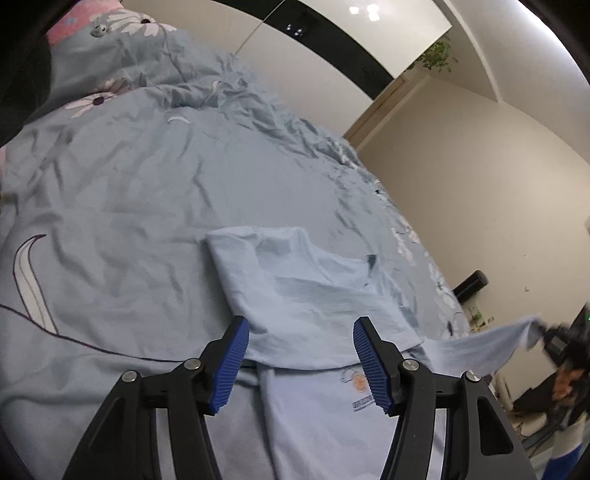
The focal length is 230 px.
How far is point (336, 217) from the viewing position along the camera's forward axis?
1.599ft

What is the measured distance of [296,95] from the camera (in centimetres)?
127.3

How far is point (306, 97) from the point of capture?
1.302 m

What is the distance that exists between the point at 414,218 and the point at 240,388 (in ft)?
7.754

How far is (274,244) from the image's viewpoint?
0.265m

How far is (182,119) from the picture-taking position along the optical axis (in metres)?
0.344

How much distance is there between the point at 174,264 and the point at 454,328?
75.8 cm

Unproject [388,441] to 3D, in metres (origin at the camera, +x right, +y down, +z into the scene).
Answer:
(0.108, 0.218, 0.192)

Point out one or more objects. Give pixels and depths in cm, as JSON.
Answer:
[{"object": "pale blue T-shirt", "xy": [302, 295], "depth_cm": 27.4}, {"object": "bed", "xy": [129, 207], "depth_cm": 19.4}]

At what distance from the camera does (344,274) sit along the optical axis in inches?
13.20

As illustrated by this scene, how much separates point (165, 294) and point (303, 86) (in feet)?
5.321

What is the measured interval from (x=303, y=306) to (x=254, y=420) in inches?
5.72

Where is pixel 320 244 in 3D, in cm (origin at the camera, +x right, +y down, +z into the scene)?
(3.6, -2.5, 36.9)

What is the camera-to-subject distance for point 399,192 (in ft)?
7.608

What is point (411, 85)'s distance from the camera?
2307 millimetres

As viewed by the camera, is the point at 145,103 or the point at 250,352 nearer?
the point at 250,352

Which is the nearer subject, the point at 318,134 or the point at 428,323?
the point at 428,323

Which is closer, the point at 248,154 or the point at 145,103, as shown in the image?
the point at 145,103
